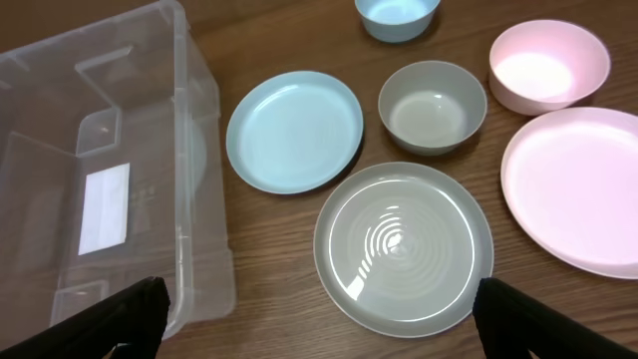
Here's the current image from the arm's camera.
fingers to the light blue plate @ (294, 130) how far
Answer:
About 37.0 cm from the light blue plate @ (294, 130).
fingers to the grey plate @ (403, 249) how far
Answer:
About 28.3 cm from the grey plate @ (403, 249).
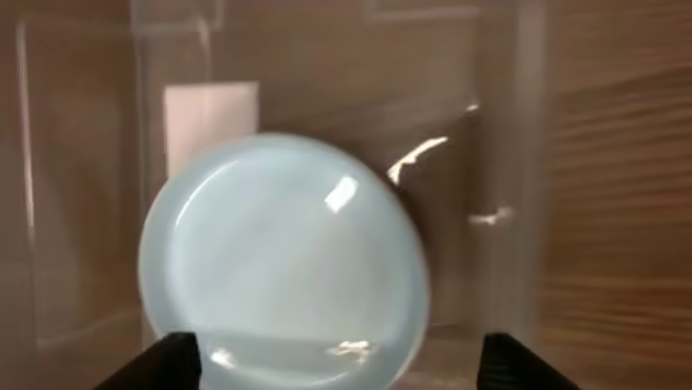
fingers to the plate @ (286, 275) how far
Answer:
About 23.5 cm from the plate @ (286, 275).
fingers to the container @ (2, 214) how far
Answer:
About 42.5 cm from the container @ (2, 214).
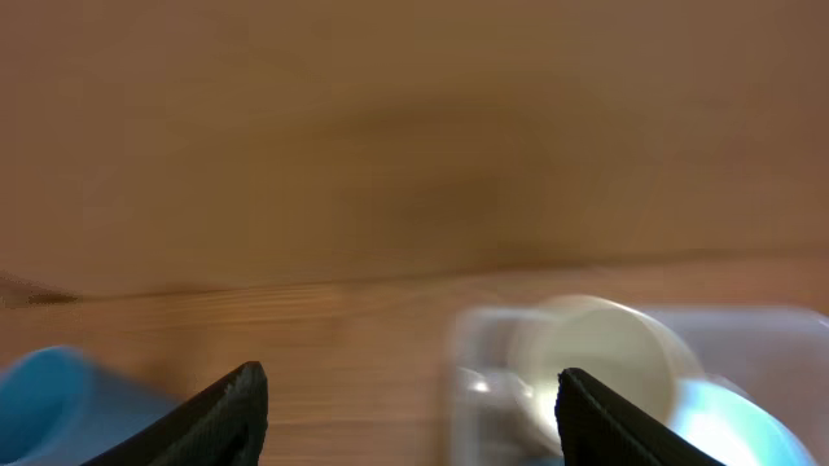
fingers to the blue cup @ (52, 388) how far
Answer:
About 44.6 cm from the blue cup @ (52, 388).
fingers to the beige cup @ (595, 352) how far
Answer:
About 19.2 cm from the beige cup @ (595, 352).
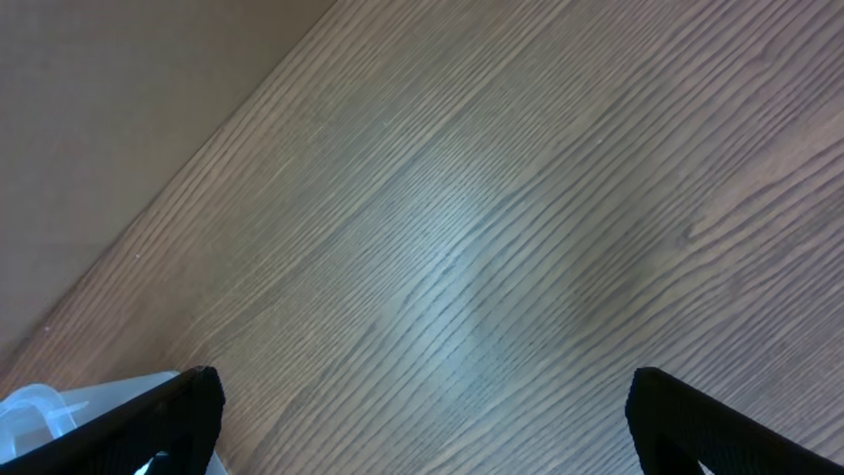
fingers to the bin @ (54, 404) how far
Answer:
About 34.3 cm from the bin @ (54, 404).
